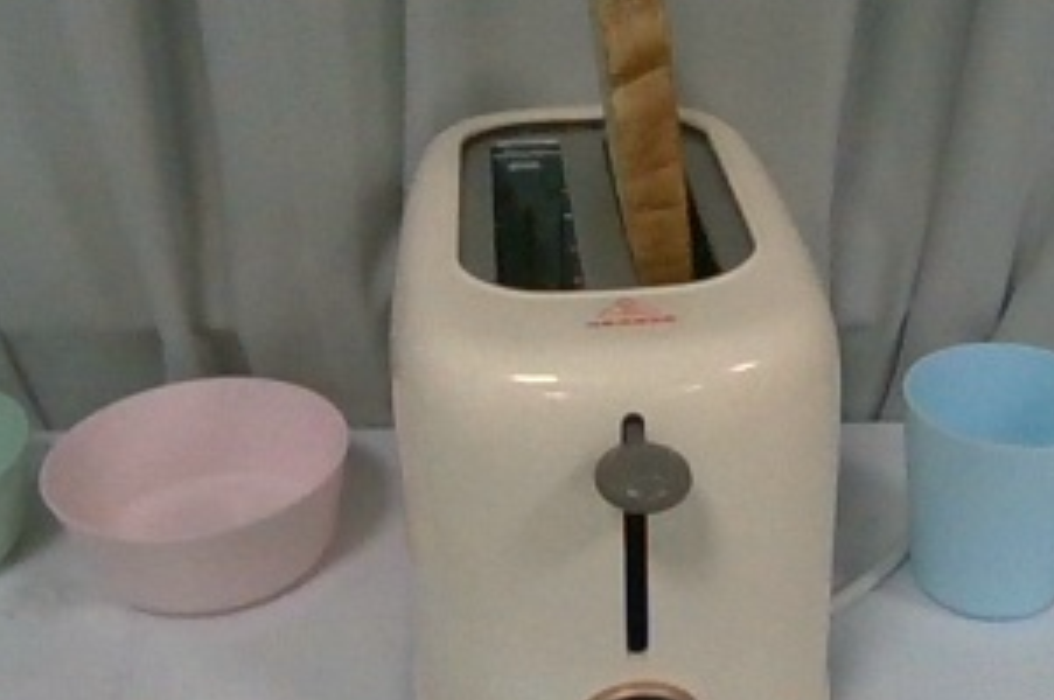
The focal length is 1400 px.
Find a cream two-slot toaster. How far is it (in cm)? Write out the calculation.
Pixel: (618, 446)
Edge pixels: (400, 451), (835, 451)
Span in pixels = 835 - 400 = 435 px
Actual span ≈ 12.2 cm
Depth = focal length × actual span / span in pixels = 1400 × 12.2 / 435 = 39.3 cm
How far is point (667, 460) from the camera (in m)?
0.356
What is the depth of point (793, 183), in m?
0.551
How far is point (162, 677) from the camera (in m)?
0.509
